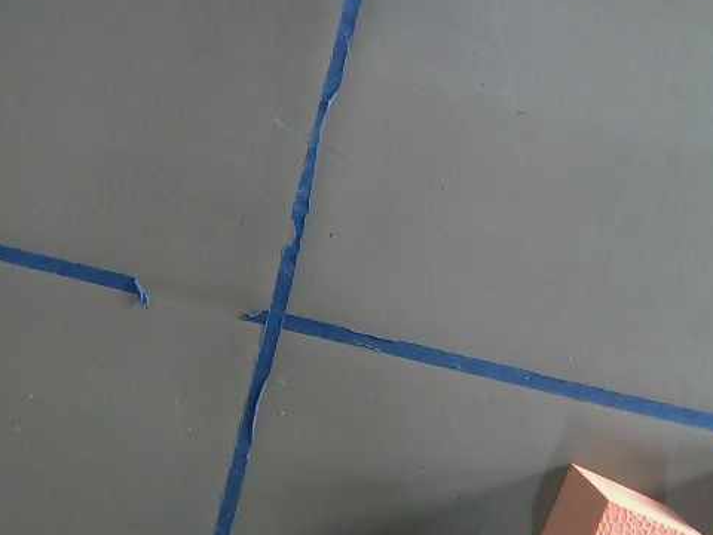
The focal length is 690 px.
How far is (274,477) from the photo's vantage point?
41.6 centimetres

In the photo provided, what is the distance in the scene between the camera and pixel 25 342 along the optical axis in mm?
415

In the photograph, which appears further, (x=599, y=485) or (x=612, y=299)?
(x=612, y=299)

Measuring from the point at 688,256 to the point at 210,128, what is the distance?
0.296 meters

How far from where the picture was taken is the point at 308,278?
16.30 inches

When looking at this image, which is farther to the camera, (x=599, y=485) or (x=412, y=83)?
(x=412, y=83)

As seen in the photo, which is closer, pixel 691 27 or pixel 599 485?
pixel 599 485

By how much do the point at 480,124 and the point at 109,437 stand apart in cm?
29.3

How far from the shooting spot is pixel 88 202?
16.28 inches

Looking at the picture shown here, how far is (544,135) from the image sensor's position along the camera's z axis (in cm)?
41.2

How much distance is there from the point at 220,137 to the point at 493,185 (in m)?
0.168

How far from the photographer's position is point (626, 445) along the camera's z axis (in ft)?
1.361

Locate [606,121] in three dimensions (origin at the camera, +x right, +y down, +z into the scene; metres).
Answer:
(0.149, -0.088, 0.412)

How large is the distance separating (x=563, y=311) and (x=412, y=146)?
5.24 inches

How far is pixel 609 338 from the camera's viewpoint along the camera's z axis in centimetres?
41.4

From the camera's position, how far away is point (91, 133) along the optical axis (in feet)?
1.354

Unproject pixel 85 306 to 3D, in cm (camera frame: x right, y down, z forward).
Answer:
(-16.5, 2.4, 41.5)

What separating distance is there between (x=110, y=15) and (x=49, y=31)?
39 mm

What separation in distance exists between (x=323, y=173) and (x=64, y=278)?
0.560 feet

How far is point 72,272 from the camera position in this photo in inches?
16.32

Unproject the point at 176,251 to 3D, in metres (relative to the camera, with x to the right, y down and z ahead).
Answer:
(-0.110, -0.009, 0.414)
